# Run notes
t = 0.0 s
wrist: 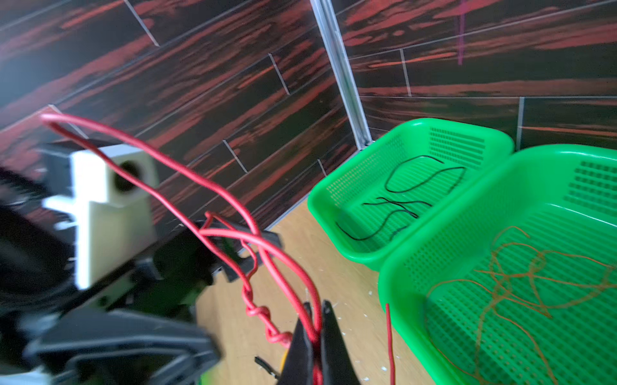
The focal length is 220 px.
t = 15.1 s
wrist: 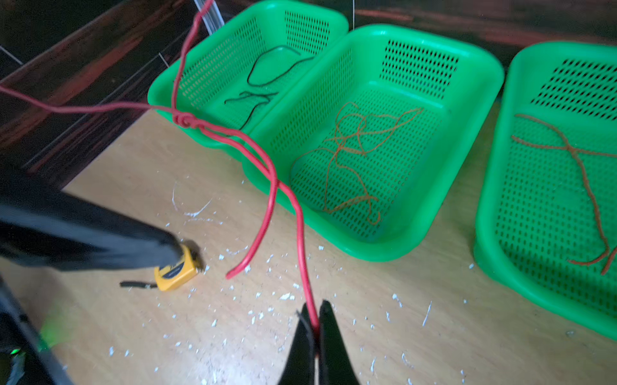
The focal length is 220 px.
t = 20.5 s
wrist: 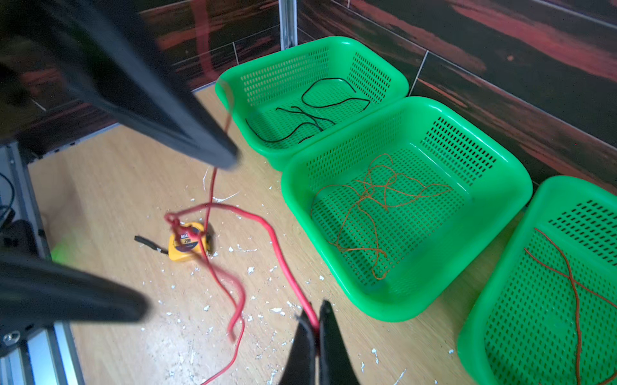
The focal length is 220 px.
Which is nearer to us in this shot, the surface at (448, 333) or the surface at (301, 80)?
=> The surface at (448, 333)
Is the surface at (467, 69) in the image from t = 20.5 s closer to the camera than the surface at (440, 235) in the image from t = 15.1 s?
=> No
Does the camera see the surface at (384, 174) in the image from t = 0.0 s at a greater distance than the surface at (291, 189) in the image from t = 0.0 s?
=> No
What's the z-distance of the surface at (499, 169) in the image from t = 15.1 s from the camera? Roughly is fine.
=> About 24 cm
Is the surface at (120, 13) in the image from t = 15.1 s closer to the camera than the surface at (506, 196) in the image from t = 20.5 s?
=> No
